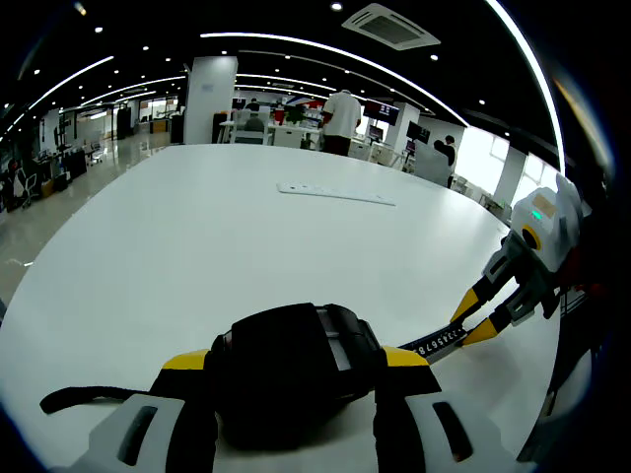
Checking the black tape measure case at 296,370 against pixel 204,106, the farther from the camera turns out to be pixel 204,106.
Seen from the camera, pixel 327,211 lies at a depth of 1 foot.
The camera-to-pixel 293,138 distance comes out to 10 feet.
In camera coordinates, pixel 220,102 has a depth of 12 feet.
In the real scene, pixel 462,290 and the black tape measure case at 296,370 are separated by 1 foot, point to point.
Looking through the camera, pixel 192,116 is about 12 feet away.
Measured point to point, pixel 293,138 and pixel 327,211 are 10 feet apart.
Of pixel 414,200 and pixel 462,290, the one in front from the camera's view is pixel 462,290.
